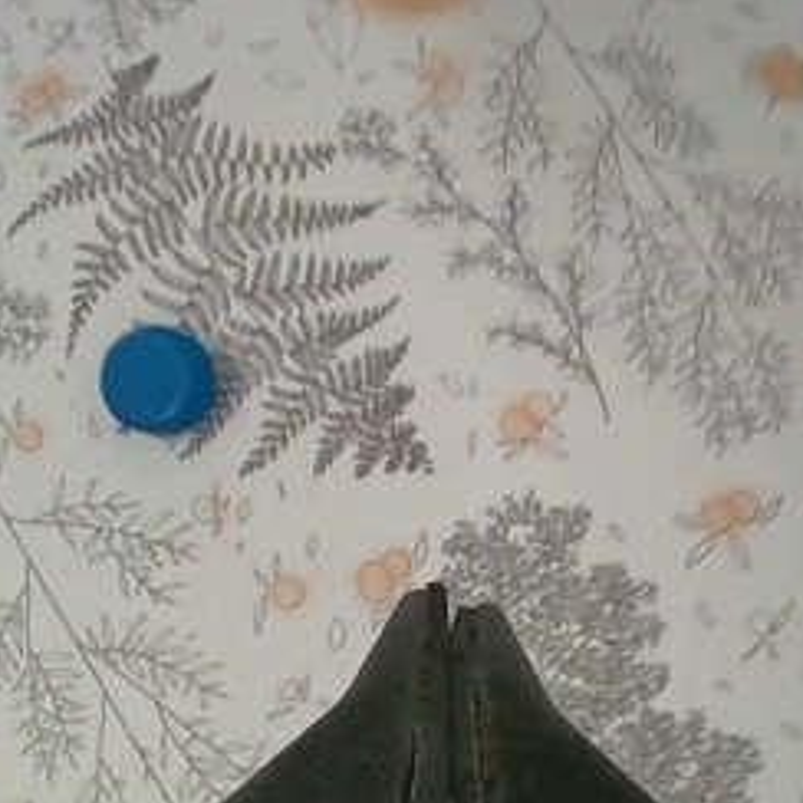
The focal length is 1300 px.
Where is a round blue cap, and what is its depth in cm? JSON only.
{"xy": [153, 380], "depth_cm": 36.5}
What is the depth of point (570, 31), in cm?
39.6
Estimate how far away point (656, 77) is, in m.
0.39
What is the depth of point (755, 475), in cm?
36.3
